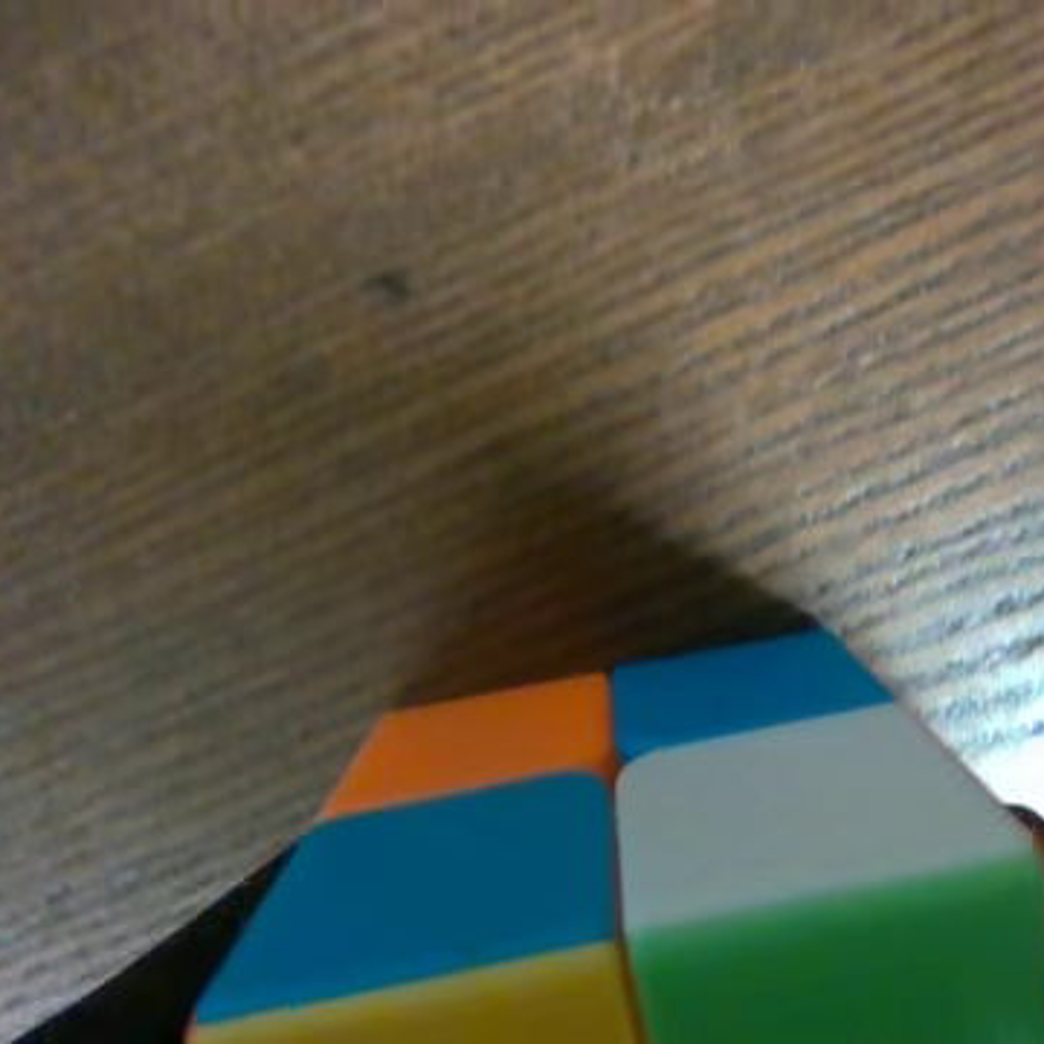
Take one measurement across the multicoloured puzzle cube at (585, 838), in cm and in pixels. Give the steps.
Real size ≈ 5.4 cm
Endpoints: (305, 838), (1030, 838)
Apparent size = 1030 − 305 = 725 px
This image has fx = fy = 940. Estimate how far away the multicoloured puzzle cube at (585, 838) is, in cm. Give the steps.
Depth = focal length × real size / apparent size = 940 × 5.4 / 725 = 7.0 cm
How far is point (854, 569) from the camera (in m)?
0.101
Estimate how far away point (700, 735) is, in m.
0.080
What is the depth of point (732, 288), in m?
0.096
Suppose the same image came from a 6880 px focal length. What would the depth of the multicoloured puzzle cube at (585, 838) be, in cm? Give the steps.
Depth = focal length × real size / apparent size = 6880 × 5.4 / 725 = 51.2 cm
